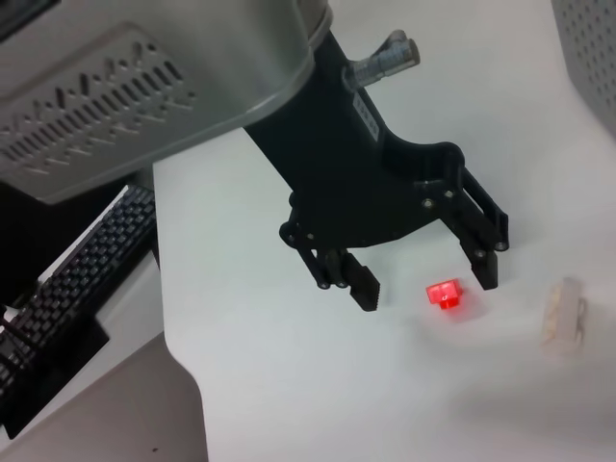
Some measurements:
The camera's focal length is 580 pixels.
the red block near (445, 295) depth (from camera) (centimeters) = 30.9
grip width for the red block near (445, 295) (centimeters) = 1.9
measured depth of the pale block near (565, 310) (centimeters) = 27.6
